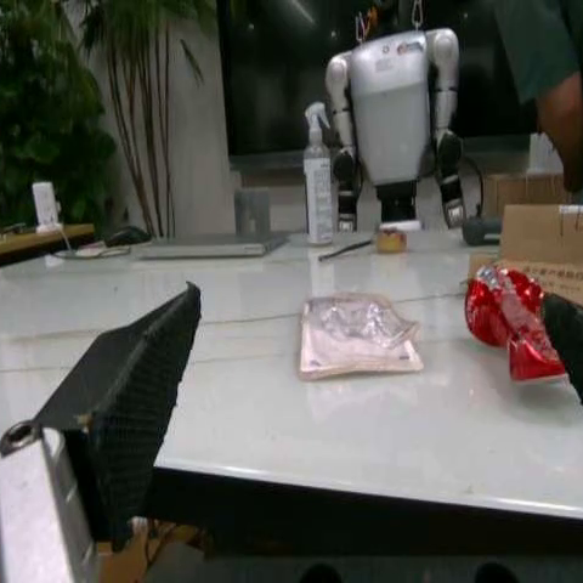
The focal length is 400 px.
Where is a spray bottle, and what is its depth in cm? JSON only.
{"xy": [316, 154], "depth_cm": 80.3}
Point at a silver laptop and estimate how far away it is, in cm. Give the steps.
Location: (205, 245)
Edge pixels: (135, 248), (281, 245)
Span in the image = sqrt((281 - 135)^2 + (248 - 245)^2) = 146 px
Physical span: about 31.2 cm
Depth = focal length * physical span / span in the image = 400 * 31.2 / 146 = 85.5 cm
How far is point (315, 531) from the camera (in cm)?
24.0
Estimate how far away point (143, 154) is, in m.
2.654
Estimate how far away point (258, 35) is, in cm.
241.4
